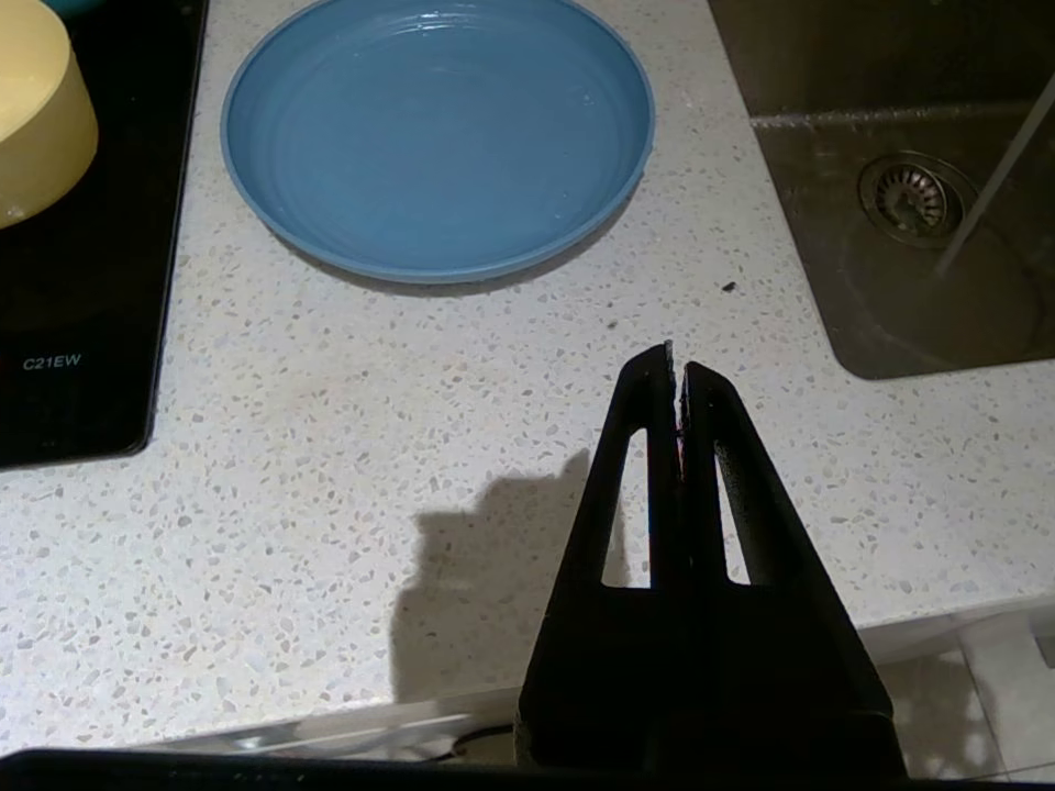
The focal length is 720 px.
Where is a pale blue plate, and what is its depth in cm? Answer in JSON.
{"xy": [440, 122], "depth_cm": 36.8}
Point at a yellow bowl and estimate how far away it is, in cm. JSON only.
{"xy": [0, 166], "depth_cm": 29.0}
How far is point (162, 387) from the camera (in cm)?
29.7
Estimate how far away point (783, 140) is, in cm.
69.0
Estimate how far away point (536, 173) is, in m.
0.357
